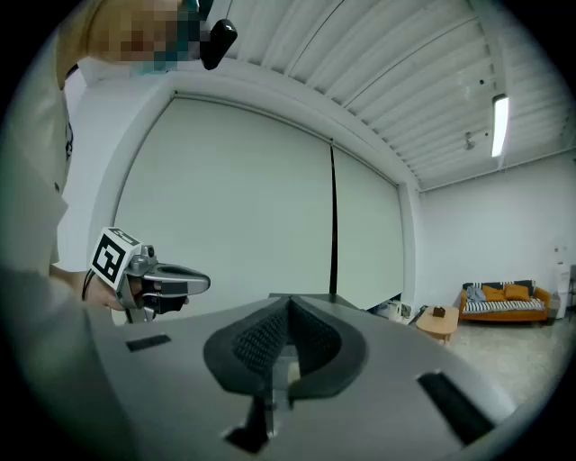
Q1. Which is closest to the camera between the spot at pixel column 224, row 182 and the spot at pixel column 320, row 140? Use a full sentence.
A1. Measured from the camera, the closer of the spot at pixel column 224, row 182 and the spot at pixel column 320, row 140 is the spot at pixel column 224, row 182.

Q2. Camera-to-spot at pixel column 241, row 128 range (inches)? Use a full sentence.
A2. In camera coordinates, the spot at pixel column 241, row 128 has a depth of 39.6 inches.

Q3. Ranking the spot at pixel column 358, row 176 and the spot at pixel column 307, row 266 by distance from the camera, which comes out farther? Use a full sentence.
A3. Ranking the spot at pixel column 358, row 176 and the spot at pixel column 307, row 266 by depth, the farther comes out as the spot at pixel column 358, row 176.

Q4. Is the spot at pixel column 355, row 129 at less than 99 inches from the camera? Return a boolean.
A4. True

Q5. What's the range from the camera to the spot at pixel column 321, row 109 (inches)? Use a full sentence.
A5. The spot at pixel column 321, row 109 is at a depth of 45.9 inches.

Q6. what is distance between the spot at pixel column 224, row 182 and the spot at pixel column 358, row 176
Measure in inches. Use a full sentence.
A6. Taking depth into account, the spot at pixel column 224, row 182 and the spot at pixel column 358, row 176 are 63.0 inches apart.

